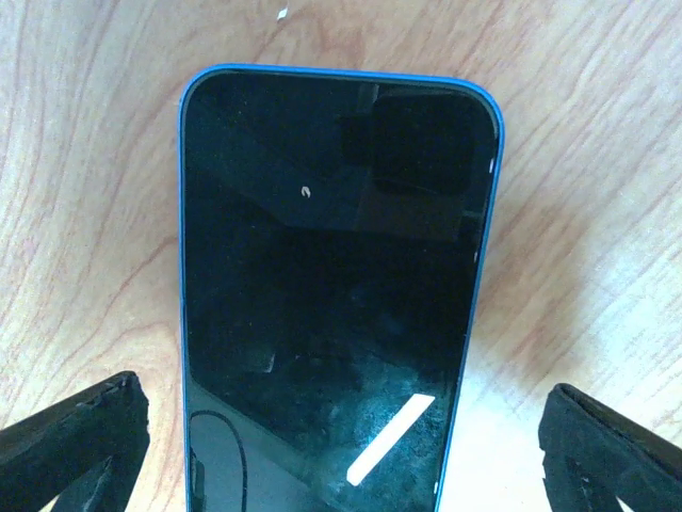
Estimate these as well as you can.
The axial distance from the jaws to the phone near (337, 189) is 21mm.
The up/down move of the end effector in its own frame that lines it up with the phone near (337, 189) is 42mm up.
